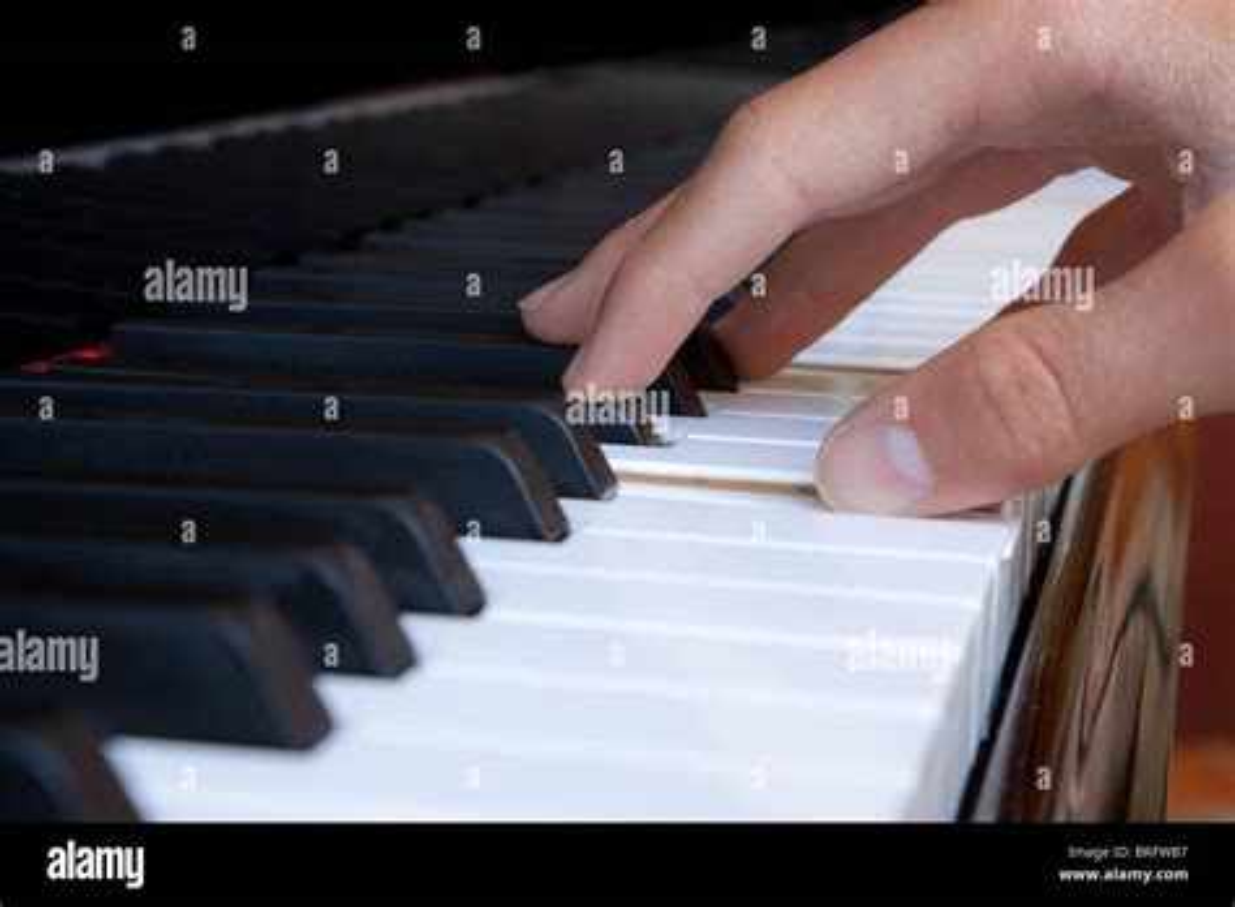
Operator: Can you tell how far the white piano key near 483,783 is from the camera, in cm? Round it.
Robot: 18 cm
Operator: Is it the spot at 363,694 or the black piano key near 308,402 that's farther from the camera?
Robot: the black piano key near 308,402
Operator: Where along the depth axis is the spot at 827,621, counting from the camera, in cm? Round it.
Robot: 21 cm
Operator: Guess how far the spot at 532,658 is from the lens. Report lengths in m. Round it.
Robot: 0.20 m
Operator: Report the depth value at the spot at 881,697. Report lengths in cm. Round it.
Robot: 19 cm
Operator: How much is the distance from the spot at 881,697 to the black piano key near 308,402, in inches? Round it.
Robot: 3 in
